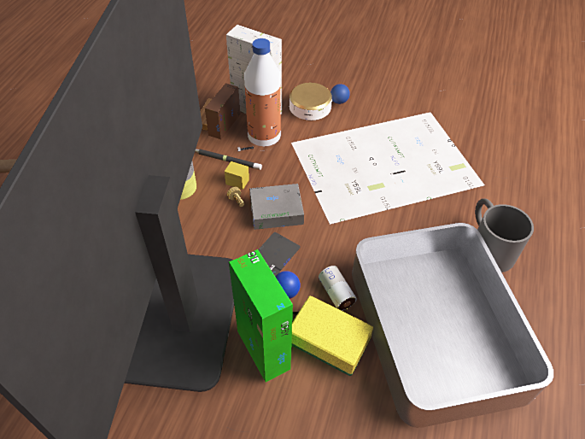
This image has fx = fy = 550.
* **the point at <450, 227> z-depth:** 85.2 cm
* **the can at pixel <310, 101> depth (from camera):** 108.5 cm
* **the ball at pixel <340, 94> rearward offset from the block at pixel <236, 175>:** 14.7 cm
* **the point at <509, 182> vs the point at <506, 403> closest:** the point at <506, 403>
